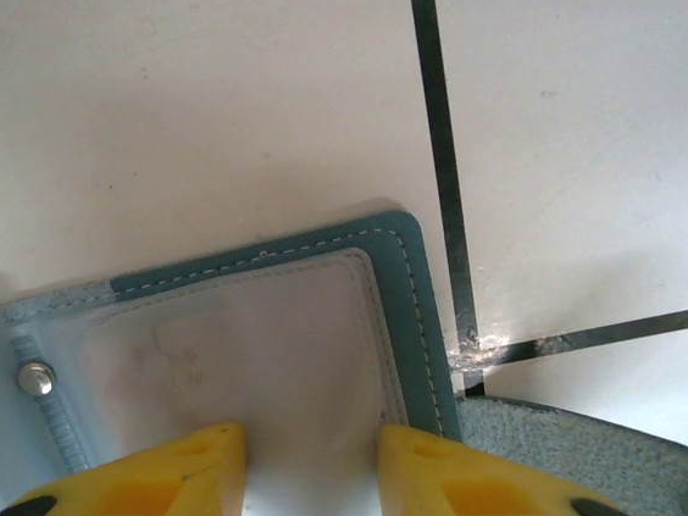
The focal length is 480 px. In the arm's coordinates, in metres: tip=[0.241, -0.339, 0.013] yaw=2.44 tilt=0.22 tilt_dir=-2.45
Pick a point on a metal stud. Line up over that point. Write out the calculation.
Metal stud: pixel (37, 376)
Where the gripper would land: (311, 430)
Gap right in the image: about -0.054 m
Gap up in the image: about 0.012 m
Image right, in the arm's axes = (cos(yaw), sin(yaw)) = (cos(2.44), sin(2.44)) = (-0.764, 0.645)
Image up, in the arm's axes = (-sin(yaw), cos(yaw)) = (-0.645, -0.764)
Move = gap right * image right + gap up * image up = -0.054 * (-0.764, 0.645) + 0.012 * (-0.645, -0.764) = (0.034, -0.044) m
Target = tip + move = (0.241, -0.339) + (0.034, -0.044) = (0.275, -0.383) m
Length of the move = sqrt(0.034^2 + (-0.044)^2) = 0.056 m
Lined up already (within 0.02 m)? 0.056 >= 0.02, so no
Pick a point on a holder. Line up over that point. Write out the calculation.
Holder: pixel (394, 294)
Where the gripper would land: (311, 430)
Gap right in the image: about 0.016 m
Gap up in the image: about 0.029 m
Image right, in the arm's axes = (cos(yaw), sin(yaw)) = (cos(2.44), sin(2.44)) = (-0.764, 0.645)
Image up, in the arm's axes = (-sin(yaw), cos(yaw)) = (-0.645, -0.764)
Move = gap right * image right + gap up * image up = 0.016 * (-0.764, 0.645) + 0.029 * (-0.645, -0.764) = (-0.031, -0.012) m
Target = tip + move = (0.241, -0.339) + (-0.031, -0.012) = (0.210, -0.351) m
Length of the move = sqrt((-0.031)^2 + (-0.012)^2) = 0.033 m
Lined up already (within 0.02 m)? 0.033 >= 0.02, so no
